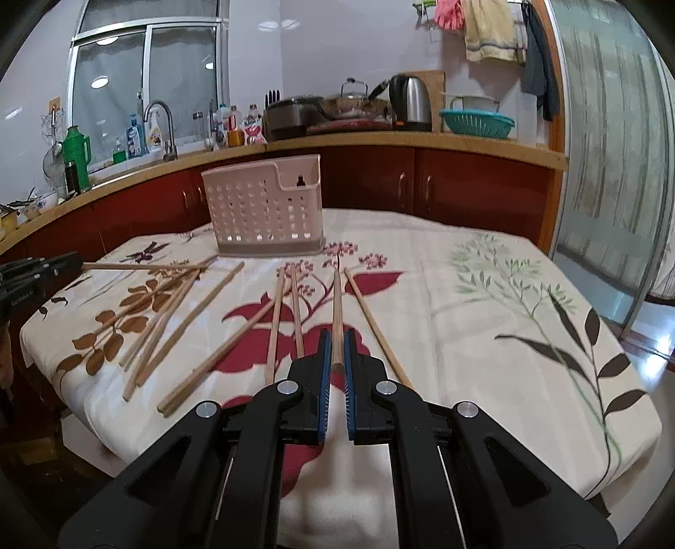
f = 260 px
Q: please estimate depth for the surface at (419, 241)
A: ~43.1cm
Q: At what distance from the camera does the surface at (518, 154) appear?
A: ~45.8cm
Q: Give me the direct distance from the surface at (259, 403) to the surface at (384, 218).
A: ~56.8cm
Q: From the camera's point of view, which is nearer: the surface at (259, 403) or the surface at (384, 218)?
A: the surface at (259, 403)
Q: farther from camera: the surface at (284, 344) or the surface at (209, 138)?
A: the surface at (209, 138)
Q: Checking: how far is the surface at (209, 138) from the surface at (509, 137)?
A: ~154.3cm
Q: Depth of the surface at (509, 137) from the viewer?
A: ~76.5cm
